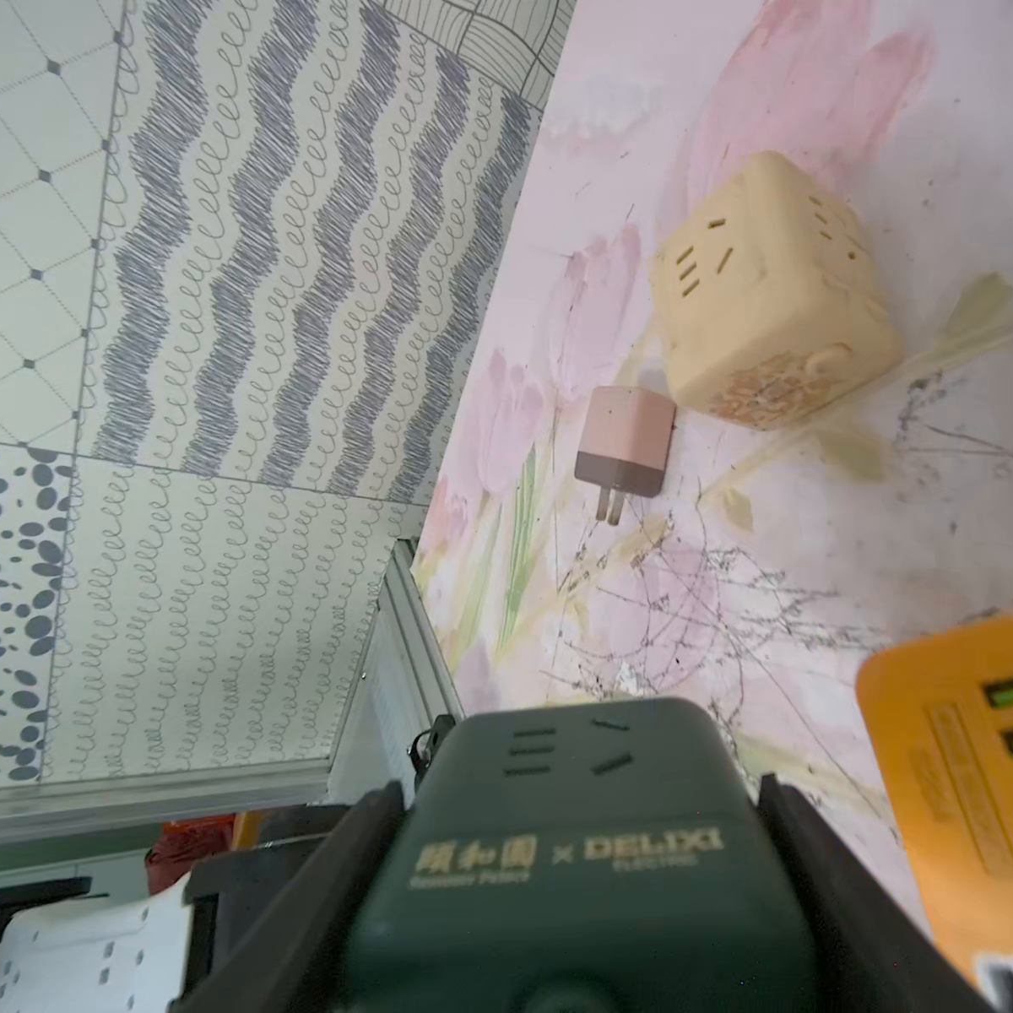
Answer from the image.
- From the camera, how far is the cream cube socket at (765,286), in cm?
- ~16.1 cm.
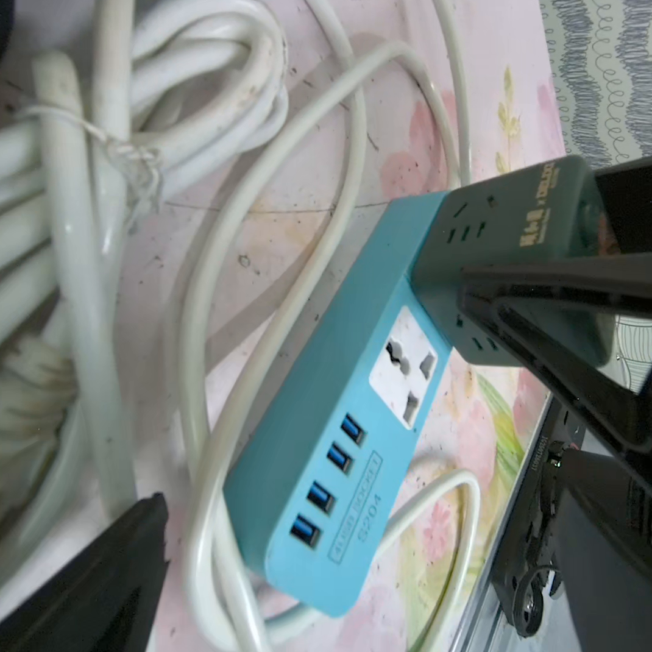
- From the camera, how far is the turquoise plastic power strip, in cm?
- ~12.5 cm.
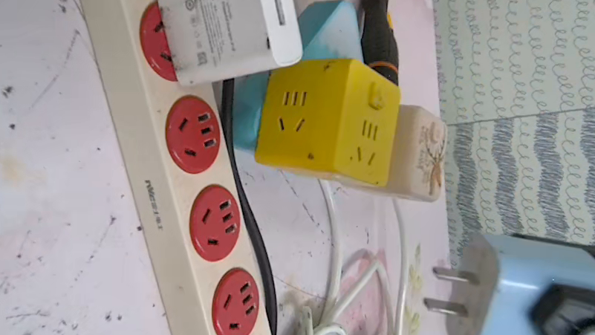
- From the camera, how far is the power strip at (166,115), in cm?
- ~23.9 cm.
